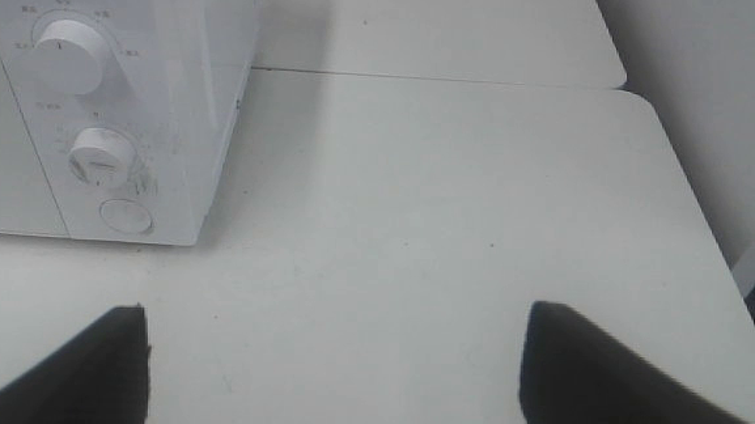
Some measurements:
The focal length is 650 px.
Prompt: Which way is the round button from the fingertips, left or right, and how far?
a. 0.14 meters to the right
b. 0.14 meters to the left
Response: b

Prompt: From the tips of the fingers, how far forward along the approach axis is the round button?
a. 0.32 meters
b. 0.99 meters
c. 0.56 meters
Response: a

